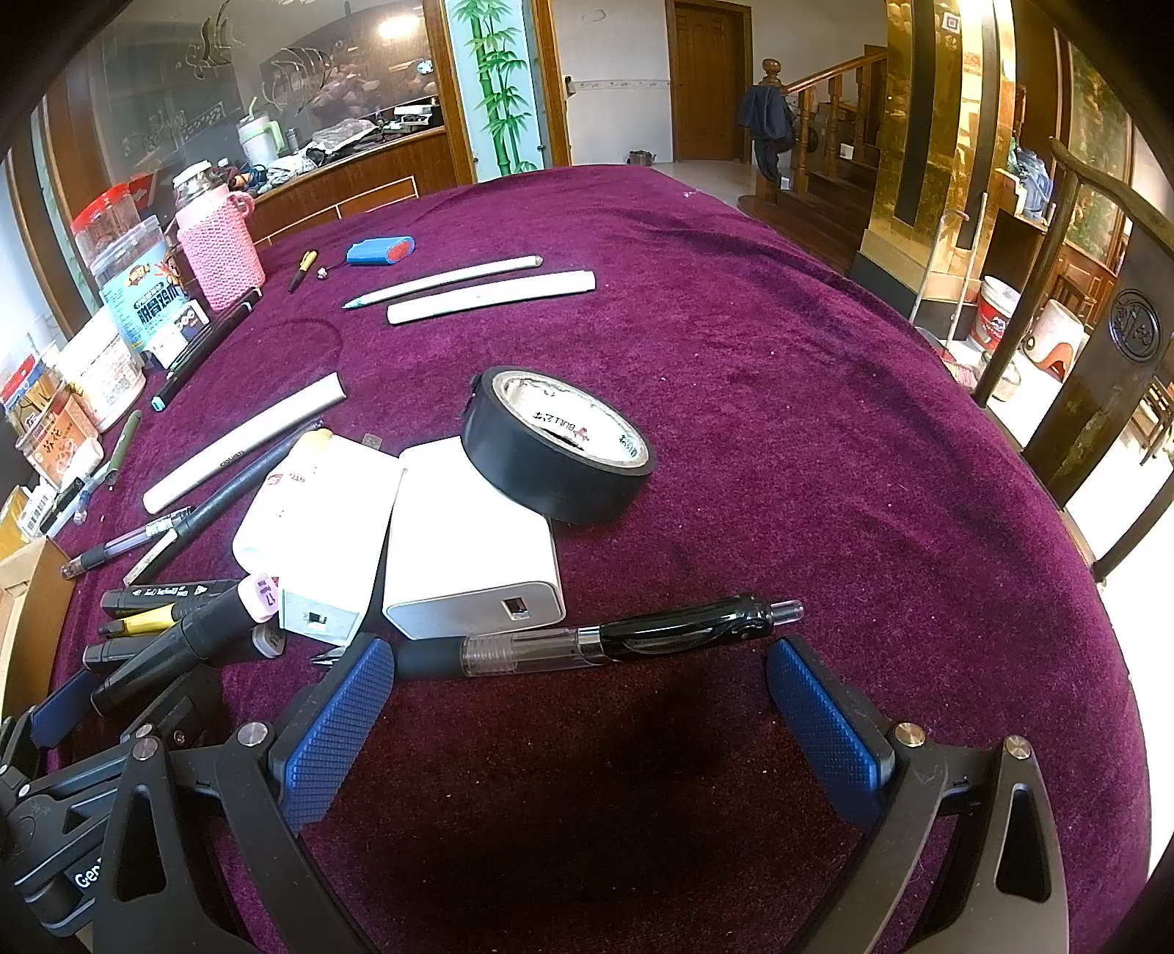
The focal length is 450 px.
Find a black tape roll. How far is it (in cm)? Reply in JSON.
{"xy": [564, 455], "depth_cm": 10.9}
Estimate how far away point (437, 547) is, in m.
0.111
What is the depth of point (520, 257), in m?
0.275
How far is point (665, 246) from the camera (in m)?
0.286
